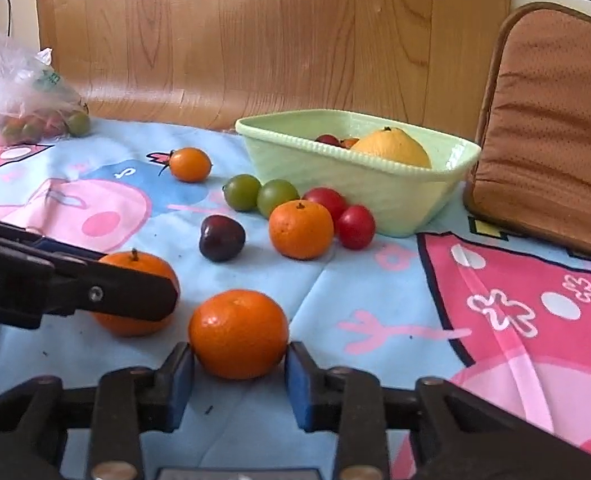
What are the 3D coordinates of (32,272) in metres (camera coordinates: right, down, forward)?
(-0.073, 0.009, 0.100)

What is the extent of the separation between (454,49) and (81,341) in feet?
1.532

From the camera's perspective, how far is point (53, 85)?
46.8 centimetres

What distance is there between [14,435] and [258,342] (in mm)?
88

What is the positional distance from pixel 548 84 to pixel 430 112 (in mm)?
153

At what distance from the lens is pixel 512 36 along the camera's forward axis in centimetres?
38.4

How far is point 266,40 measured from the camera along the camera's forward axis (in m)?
0.500

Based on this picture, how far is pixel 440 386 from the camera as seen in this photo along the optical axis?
0.088 m

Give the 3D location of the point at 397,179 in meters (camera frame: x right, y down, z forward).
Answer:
(0.064, -0.038, 0.255)

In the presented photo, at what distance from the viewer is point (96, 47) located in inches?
23.68

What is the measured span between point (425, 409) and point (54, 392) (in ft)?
0.258

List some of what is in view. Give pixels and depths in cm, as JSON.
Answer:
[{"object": "cartoon-print cloth", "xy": [529, 321], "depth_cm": 20.7}, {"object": "mandarin", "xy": [238, 333], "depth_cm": 13.4}, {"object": "yellow citrus", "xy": [391, 149], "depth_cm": 27.9}]

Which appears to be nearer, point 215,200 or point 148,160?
point 215,200

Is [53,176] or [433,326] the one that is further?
[53,176]

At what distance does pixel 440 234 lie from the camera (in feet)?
0.964

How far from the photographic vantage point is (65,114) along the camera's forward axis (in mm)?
465

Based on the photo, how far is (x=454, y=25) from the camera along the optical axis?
410 millimetres

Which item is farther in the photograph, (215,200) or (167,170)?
(167,170)
